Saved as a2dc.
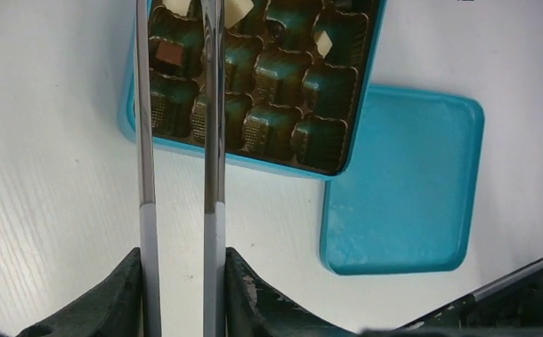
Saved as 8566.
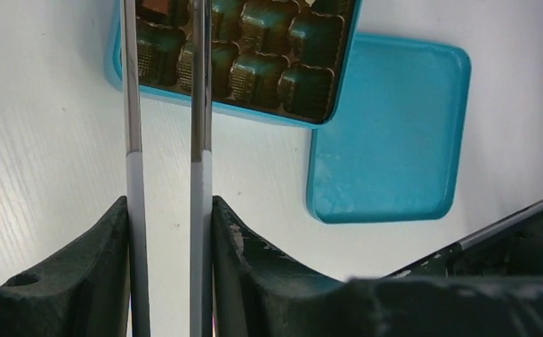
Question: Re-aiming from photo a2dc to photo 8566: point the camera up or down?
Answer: down

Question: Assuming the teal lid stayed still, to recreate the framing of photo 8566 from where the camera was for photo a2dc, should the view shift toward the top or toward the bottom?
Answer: toward the bottom

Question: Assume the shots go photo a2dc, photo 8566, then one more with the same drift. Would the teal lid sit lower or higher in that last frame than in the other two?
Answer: higher

